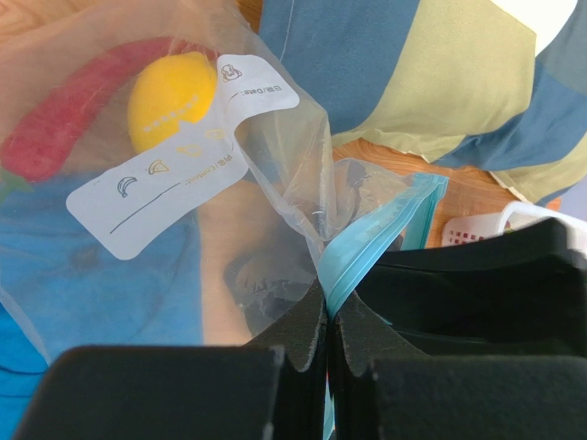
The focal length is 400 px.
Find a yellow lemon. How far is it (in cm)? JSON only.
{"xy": [170, 91], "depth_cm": 25.4}
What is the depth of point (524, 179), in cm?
61.1
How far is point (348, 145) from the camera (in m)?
0.432
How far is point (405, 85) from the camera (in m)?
0.308
